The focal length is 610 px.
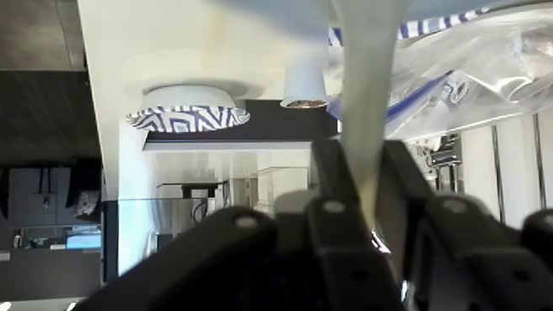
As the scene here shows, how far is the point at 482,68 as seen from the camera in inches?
17.92

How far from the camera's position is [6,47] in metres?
3.594

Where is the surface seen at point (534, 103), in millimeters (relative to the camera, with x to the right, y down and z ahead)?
(188, -39, 457)

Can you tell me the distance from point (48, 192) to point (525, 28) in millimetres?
7421

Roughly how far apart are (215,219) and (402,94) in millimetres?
388

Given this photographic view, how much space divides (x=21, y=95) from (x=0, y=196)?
2789mm

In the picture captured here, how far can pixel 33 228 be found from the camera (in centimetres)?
712.8

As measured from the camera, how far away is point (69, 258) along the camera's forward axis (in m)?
7.151

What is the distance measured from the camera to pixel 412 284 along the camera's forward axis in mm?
139

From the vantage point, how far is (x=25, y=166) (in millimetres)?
7338

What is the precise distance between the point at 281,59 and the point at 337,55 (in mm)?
56

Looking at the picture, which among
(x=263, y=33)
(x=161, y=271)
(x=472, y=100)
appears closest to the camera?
(x=161, y=271)

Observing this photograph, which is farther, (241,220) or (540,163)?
(540,163)

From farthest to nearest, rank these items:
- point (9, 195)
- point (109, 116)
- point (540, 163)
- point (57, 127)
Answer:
point (9, 195) > point (57, 127) > point (109, 116) > point (540, 163)

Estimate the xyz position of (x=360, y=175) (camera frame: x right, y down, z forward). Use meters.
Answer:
(0.022, 0.005, 0.165)

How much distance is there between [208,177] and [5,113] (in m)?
3.714

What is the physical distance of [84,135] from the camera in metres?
6.454

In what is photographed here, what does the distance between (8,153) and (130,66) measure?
690.7 cm

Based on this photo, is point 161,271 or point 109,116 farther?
point 109,116

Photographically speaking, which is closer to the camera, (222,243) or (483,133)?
(222,243)

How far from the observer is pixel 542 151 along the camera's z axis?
0.669m

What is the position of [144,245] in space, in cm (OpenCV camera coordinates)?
(-78.2, 52.9, 363.3)

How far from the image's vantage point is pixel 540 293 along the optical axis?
96mm
